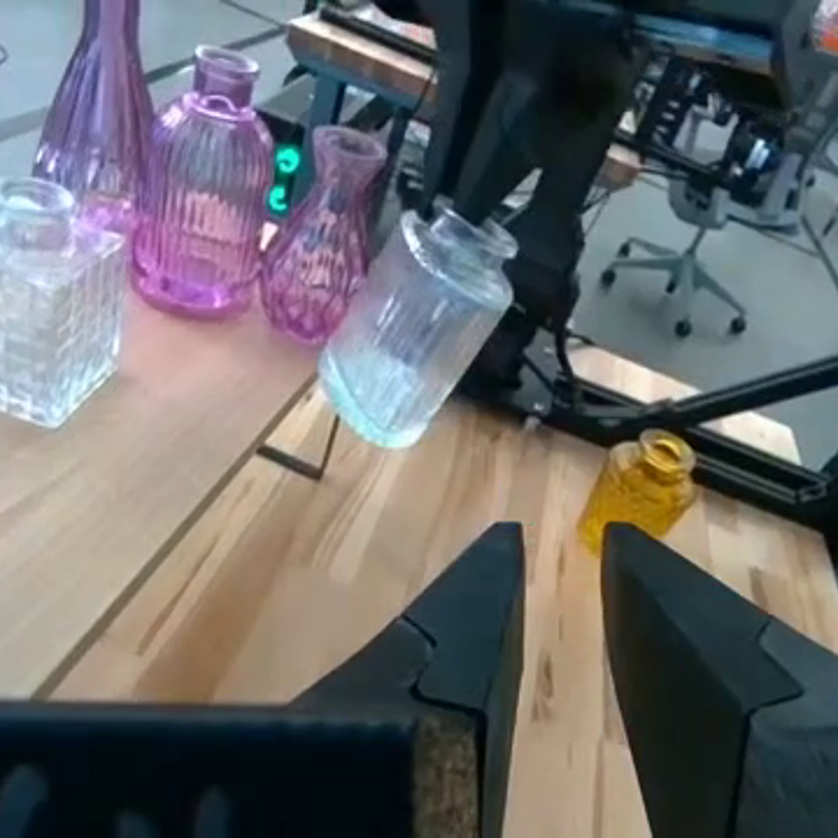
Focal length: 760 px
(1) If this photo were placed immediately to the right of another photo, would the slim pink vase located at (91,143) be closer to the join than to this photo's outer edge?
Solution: yes
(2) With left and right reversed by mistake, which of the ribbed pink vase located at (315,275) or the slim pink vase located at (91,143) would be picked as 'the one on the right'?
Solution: the slim pink vase
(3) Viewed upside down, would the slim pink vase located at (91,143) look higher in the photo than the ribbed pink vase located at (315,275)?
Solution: no
